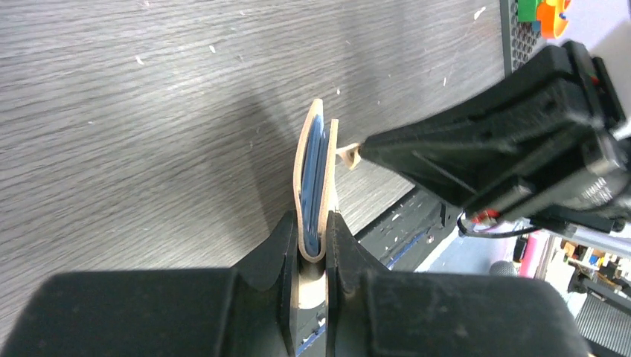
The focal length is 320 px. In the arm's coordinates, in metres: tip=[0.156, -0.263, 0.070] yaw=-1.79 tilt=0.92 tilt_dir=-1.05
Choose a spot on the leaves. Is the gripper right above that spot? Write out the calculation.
Leaves: pixel (315, 175)
Where the gripper would land: (240, 188)
Error right in the image: about -0.002 m
Error up in the image: about 0.023 m
Image right, in the arm's axes = (cos(yaw), sin(yaw)) = (cos(-1.79), sin(-1.79)) = (-0.217, -0.976)
Image up, in the arm's axes = (-sin(yaw), cos(yaw)) = (0.976, -0.217)
Move = error right * image right + error up * image up = -0.002 * (-0.217, -0.976) + 0.023 * (0.976, -0.217) = (0.023, -0.003) m
Target = tip + move = (0.156, -0.263) + (0.023, -0.003) = (0.179, -0.266) m
Length of the move = sqrt(0.023^2 + (-0.003)^2) = 0.023 m
Lined up (within 0.02 m)? 0.023 >= 0.02, so no
